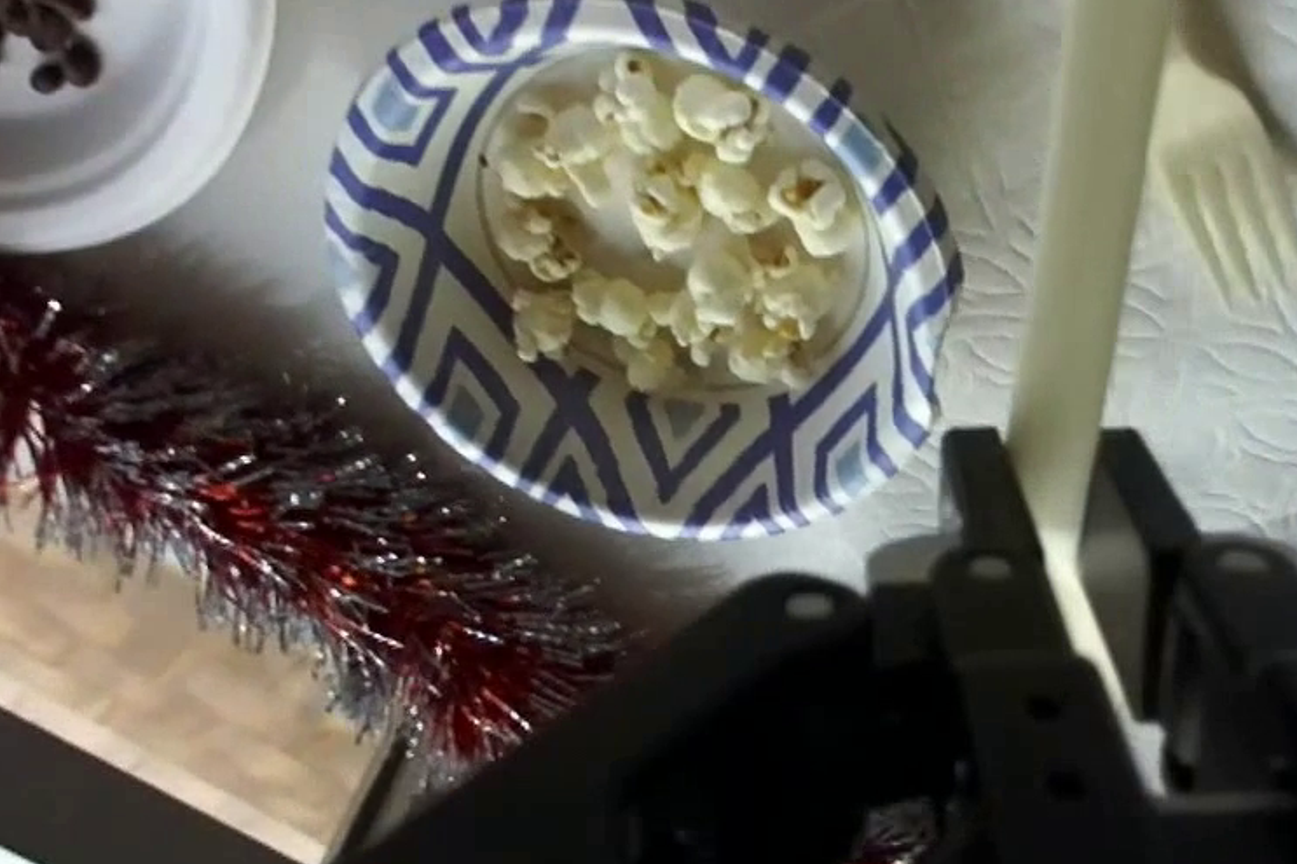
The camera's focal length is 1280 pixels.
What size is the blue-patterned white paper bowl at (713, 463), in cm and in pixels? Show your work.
Real size ≈ 14.5 cm
Edges: (326, 205), (948, 316)
Size in pixels = √((948 - 326)² + (316 - 205)²) = 632 px
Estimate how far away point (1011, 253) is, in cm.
30.8
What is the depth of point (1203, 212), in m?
0.29
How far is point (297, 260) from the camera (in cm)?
35.3
